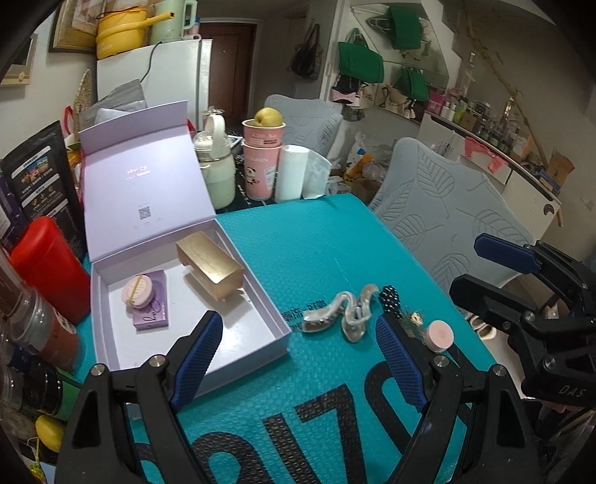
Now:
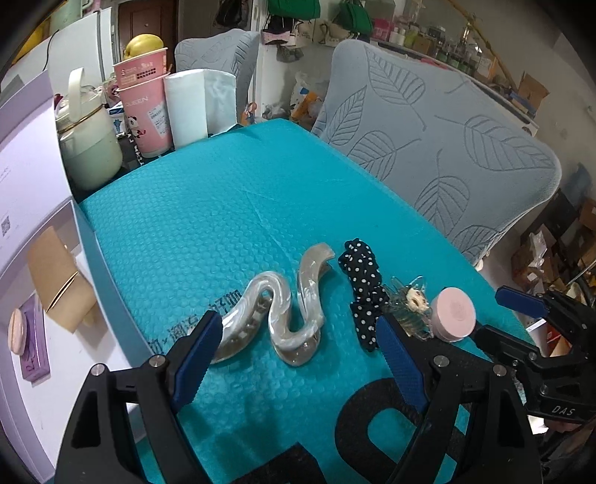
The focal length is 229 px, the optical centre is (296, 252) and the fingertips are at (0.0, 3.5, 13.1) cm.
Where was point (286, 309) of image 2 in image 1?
[354, 310]
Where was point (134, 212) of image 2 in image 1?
[254, 239]
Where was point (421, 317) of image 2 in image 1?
[418, 329]
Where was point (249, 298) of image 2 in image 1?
[337, 302]
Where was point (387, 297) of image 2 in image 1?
[401, 316]
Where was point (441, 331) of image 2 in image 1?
[430, 343]
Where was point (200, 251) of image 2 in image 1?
[302, 275]
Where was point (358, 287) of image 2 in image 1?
[387, 309]
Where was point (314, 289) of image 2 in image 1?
[367, 304]
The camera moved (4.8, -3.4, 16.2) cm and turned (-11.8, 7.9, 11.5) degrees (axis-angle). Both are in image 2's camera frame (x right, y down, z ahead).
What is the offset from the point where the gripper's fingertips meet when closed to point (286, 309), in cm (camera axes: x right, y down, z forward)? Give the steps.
Match in image 1: (354, 310)
Lens distortion: small
With the camera's turn undone = (354, 310) rotated by (11.8, -7.9, -11.5) degrees = (326, 252)
Disparity in y = 252 - 309 = -57 px
Pixels from centre = 252 - 252 = 0 px
Depth = (focal length × move down - pixels from centre × move ahead) / disparity = (229 × (-3.4) - 0 × 16.2) / (-57) = (-778.6 - 0) / (-57) = -778.6 / (-57) = 13.7 cm
Right of the camera = (x - centre x) × depth / focal length = (286 - 296) × 13.7 / 229 = -0.6 cm
Down from the camera = (y - centre y) × depth / focal length = (309 - 252) × 13.7 / 229 = 3.4 cm
From the fingertips = (right, down, depth) - fingertips = (-0.6, 3.4, 13.7) - (0.0, 3.5, 13.1) = (-0.6, -0.1, 0.6) cm
Is that point where the fingertips would close? maybe
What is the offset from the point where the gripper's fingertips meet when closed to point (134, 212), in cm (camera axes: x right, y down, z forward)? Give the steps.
Match in image 1: (254, 239)
Lens distortion: too large to triangulate
Depth by eye ≈ 21.2 cm
Right of the camera ≈ -18.7 cm
Down from the camera ≈ -4.6 cm
From the fingertips = (right, down, depth) - fingertips = (-18.7, -4.6, 21.2) - (0.0, 3.5, 13.1) = (-18.7, -8.1, 8.1) cm
Is that point where the fingertips would close? no
